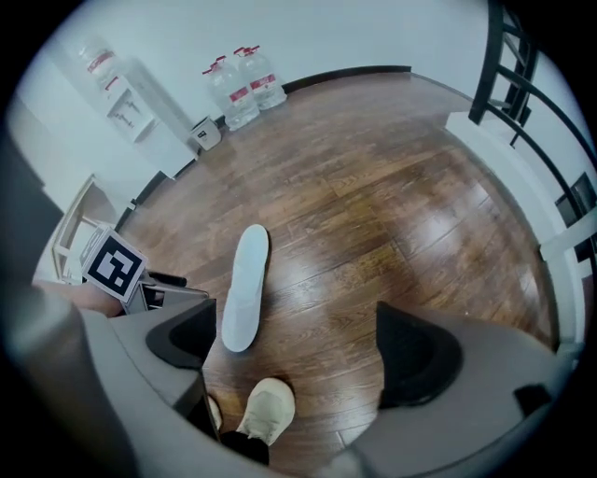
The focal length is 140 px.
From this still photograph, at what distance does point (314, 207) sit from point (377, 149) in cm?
38.2

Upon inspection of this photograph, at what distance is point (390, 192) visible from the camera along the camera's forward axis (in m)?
0.397

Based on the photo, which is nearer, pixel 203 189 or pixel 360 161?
pixel 360 161

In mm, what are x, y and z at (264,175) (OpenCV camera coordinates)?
(-147, -260, 566)

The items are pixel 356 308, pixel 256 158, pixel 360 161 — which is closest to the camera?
pixel 356 308

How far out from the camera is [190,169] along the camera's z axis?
2.867 ft

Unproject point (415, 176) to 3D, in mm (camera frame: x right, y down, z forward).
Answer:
(417, -214, 396)

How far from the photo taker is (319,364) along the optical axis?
268 millimetres

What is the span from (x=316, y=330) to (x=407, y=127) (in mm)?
970

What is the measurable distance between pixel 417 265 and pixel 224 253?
595 millimetres

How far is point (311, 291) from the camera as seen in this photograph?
344 millimetres

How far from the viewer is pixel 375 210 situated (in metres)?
0.387

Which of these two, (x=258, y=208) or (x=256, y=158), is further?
(x=256, y=158)

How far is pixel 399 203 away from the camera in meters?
0.376

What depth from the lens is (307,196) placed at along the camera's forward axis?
0.464 meters

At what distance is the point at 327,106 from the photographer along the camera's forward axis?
28.99 inches

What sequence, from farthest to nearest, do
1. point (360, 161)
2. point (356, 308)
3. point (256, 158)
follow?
point (256, 158), point (360, 161), point (356, 308)

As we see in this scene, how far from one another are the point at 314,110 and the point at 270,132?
0.341 metres

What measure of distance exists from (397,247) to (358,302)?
17.8cm

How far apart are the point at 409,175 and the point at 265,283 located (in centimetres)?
60.2

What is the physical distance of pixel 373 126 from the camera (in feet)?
1.807

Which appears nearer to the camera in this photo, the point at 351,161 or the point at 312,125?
the point at 351,161

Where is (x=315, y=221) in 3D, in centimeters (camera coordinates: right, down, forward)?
(5.1, -4.5, 41.9)
